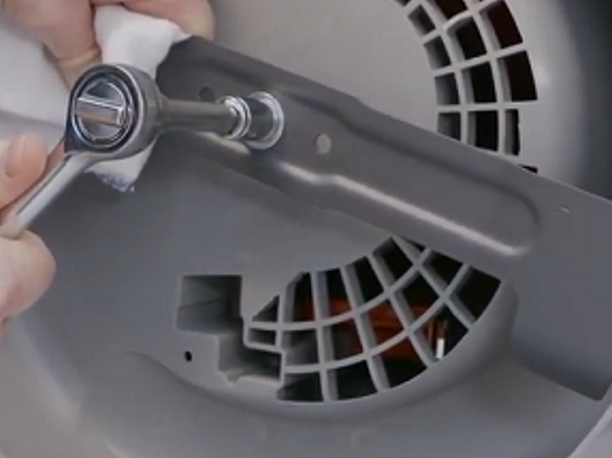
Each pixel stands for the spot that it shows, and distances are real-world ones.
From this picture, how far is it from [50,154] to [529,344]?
7.3 inches

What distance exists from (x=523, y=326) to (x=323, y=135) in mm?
106

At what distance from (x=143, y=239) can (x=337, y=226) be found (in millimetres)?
98

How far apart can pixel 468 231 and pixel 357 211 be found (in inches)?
1.8

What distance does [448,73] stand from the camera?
1.85ft

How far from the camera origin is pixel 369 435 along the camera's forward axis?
24.2 inches

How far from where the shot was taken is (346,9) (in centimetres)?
58

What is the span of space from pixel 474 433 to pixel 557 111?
5.3 inches

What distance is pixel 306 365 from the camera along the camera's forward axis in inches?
24.0

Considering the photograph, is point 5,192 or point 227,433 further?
point 227,433

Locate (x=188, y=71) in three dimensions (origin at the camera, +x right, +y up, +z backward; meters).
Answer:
(-0.05, 0.06, -0.58)

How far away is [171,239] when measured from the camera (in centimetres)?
63

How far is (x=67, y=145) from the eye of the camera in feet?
1.68

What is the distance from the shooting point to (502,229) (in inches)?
20.8

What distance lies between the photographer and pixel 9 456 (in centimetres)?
63

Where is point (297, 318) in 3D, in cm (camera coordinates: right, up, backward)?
(0, -4, -61)

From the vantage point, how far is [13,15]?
588 millimetres

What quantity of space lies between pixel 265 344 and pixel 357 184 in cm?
10

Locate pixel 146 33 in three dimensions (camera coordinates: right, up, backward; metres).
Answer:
(-0.06, 0.07, -0.56)

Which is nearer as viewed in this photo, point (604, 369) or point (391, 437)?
point (604, 369)
